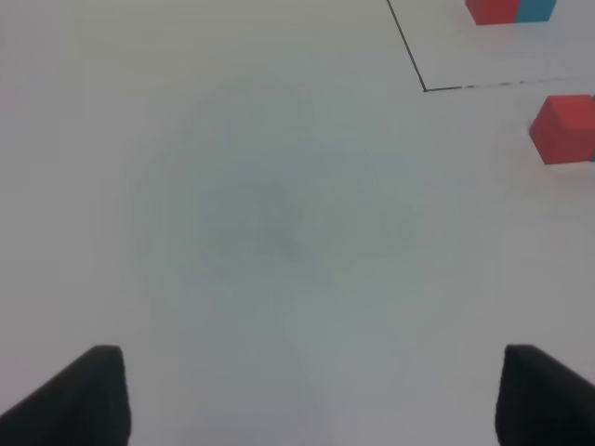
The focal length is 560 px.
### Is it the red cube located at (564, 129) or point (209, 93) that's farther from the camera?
point (209, 93)

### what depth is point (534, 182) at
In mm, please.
466 mm

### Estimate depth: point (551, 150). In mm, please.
475 mm

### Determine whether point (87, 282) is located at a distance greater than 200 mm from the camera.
yes

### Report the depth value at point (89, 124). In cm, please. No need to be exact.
51 cm

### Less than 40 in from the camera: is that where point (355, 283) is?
yes

